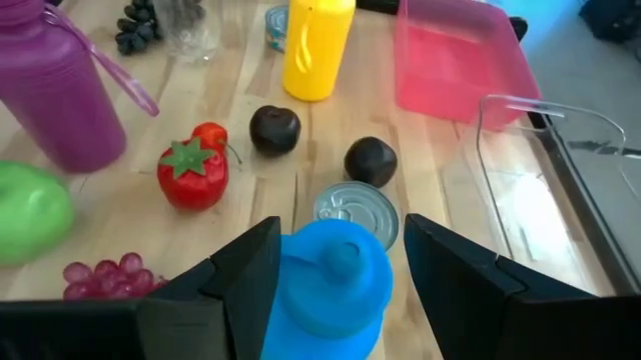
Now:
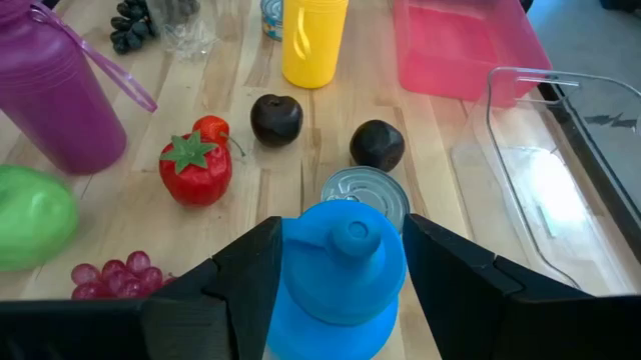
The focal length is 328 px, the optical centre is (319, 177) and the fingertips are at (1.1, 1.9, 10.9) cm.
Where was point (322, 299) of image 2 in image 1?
[313, 313]
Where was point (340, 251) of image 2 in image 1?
[331, 269]
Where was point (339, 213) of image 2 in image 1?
[332, 233]
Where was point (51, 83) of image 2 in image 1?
[58, 83]
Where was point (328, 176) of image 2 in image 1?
[321, 189]
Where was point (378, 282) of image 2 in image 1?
[365, 298]
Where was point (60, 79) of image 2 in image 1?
[67, 80]
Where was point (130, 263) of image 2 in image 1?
[123, 264]
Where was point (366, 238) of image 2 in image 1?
[356, 258]
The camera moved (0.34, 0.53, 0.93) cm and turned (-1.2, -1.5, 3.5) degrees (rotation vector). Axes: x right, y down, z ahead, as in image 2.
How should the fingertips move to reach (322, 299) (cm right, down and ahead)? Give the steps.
Same point in image 1: (313, 313)
Lens distortion: small
Without the rotation = (313, 313) rotated by (1.2, 1.5, -3.5) degrees = (330, 305)
Shift in x = 330 - 322 = 8 px, too small to triangulate
Depth by eye ≈ 11.2 cm
Right of the camera = (x - centre x) · depth / focal length = (322 - 319) · 11.2 / 328 = 0.1 cm
Down from the camera = (y - centre y) · depth / focal length = (299 - 177) · 11.2 / 328 = 4.2 cm
From the fingertips = (right, down, depth) - fingertips = (0.1, 4.2, 11.2) - (1.1, 1.9, 10.9) = (-1.0, 2.3, 0.3) cm
If I closed now, would that point be between the fingertips? no
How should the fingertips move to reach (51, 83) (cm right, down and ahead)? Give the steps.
Same point in image 1: (58, 83)
Lens distortion: small
Without the rotation = (58, 83) rotated by (1.2, 1.5, -3.5) degrees = (65, 93)
Shift in x = 65 - 51 = 14 px
Pixels from centre = 65 - 319 = -254 px
Depth = (focal length · move right - pixels from centre · move ahead) / shift = (328 · 0.34 - (-254) · 0.93) / 14 = (111.52 - (-236.22)) / 14 = 347.74 / 14 = 24.8 cm
Right of the camera ≈ -20.5 cm
Down from the camera ≈ -7.3 cm
From the fingertips = (right, down, depth) - fingertips = (-20.5, -7.3, 24.8) - (1.1, 1.9, 10.9) = (-21.6, -9.2, 13.9) cm
If I closed now, would that point be between the fingertips? no
